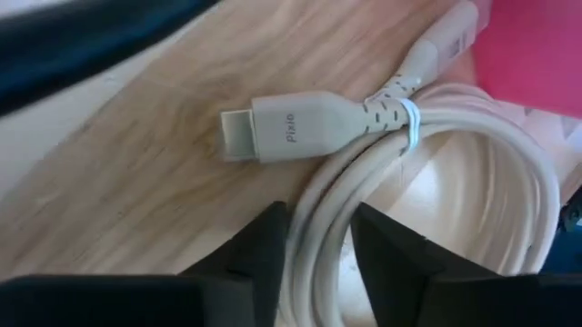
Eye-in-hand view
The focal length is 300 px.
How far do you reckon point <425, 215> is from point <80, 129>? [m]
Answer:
0.128 m
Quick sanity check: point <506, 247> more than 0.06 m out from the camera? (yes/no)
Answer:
yes
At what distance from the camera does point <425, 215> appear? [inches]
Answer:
5.1 in
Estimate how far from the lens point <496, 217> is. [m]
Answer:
0.143 m
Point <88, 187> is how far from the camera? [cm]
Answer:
7.4 cm
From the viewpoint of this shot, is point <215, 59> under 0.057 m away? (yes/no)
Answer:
no
